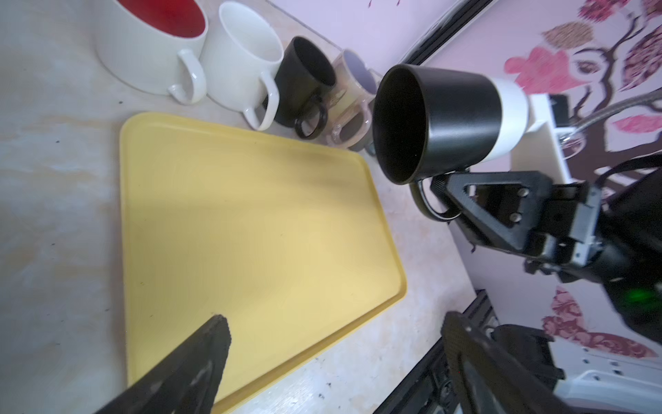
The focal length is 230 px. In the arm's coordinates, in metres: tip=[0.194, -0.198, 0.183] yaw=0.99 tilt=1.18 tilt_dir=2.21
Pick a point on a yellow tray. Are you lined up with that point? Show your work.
Yellow tray: pixel (256, 236)
Going straight down, the gripper lands at: (208, 349)
Error right in the image ≈ 0.024 m
Error up in the image ≈ 0.106 m
Image right, in the arm's axes = (cos(yaw), sin(yaw)) = (cos(0.99), sin(0.99)) = (0.549, 0.836)
Image up, in the arm's axes = (-sin(yaw), cos(yaw)) = (-0.836, 0.549)
Move = error right × image right + error up × image up = 0.024 × (0.549, 0.836) + 0.106 × (-0.836, 0.549) = (-0.075, 0.078) m
Goal = tip + move = (0.194, -0.198) + (-0.075, 0.078) = (0.119, -0.120) m
Distance to move = √((-0.075)² + 0.078²) = 0.108 m
Lined up (within 0.02 m)? 0.108 ≥ 0.02, so no
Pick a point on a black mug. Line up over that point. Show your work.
Black mug: pixel (304, 78)
Going straight down, the gripper lands at: (208, 349)
Error right in the image ≈ 0.016 m
Error up in the image ≈ 0.287 m
Image right, in the arm's axes = (cos(yaw), sin(yaw)) = (cos(0.99), sin(0.99)) = (0.549, 0.836)
Image up, in the arm's axes = (-sin(yaw), cos(yaw)) = (-0.836, 0.549)
Move = error right × image right + error up × image up = 0.016 × (0.549, 0.836) + 0.287 × (-0.836, 0.549) = (-0.231, 0.171) m
Goal = tip + move = (0.194, -0.198) + (-0.231, 0.171) = (-0.037, -0.027) m
Distance to move = √((-0.231)² + 0.171²) = 0.287 m
Lined up to begin with (within 0.02 m)? 0.287 ≥ 0.02, so no
